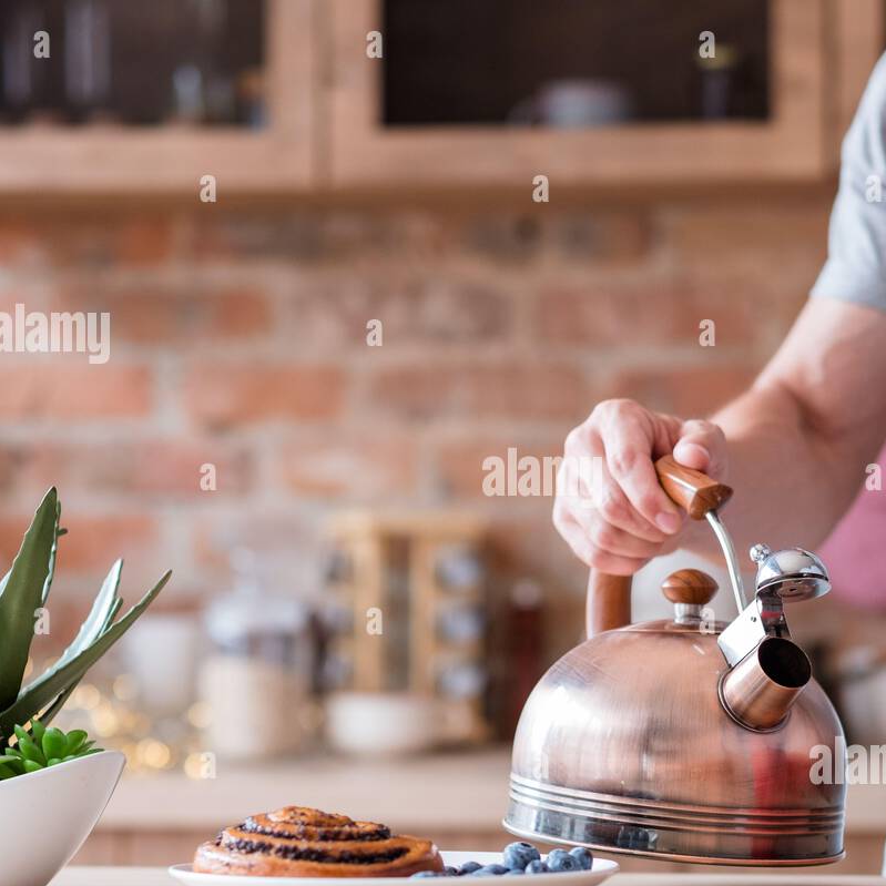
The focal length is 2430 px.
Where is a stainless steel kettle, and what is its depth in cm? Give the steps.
Pixel: (685, 720)
Edge pixels: (613, 849), (786, 550)
Size in the image = sqrt((786 - 613)^2 + (849 - 550)^2) = 345 px
Actual size ≈ 18.5 cm
Distance from the camera = focal length * actual size / size in the image = 2430 * 18.5 / 345 = 130.3 cm
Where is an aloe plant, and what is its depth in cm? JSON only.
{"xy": [2, 628], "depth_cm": 134.6}
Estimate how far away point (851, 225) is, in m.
1.867
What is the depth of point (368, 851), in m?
1.234
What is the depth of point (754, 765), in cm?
128.5
